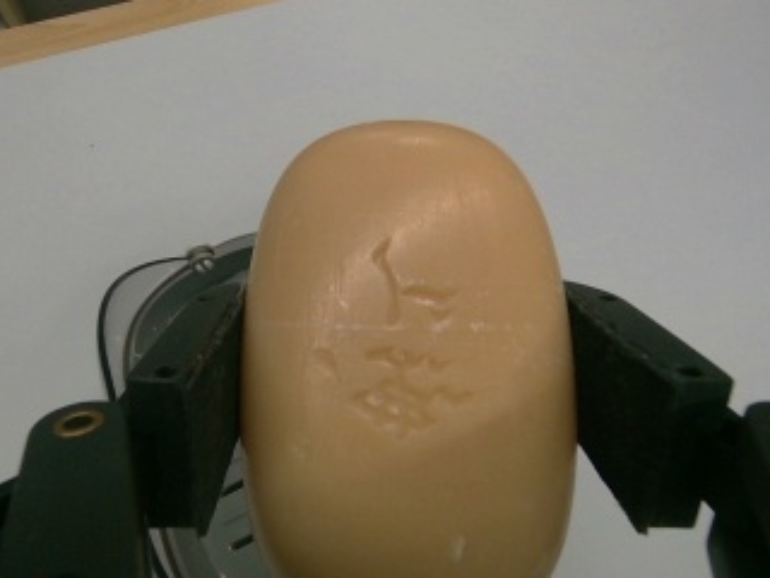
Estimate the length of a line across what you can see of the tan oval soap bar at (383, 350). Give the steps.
Actual size ~ 4.8 cm
Endpoints: (244, 350), (569, 350)
Apparent size = 569 - 244 = 325 px
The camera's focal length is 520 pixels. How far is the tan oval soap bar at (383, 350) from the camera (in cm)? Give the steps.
Depth = focal length * actual size / apparent size = 520 * 4.8 / 325 = 7.7 cm
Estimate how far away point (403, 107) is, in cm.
30.5
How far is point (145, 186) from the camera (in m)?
0.27
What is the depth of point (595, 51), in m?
0.34
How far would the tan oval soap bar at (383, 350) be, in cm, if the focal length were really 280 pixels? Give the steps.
Depth = focal length * actual size / apparent size = 280 * 4.8 / 325 = 4.1 cm
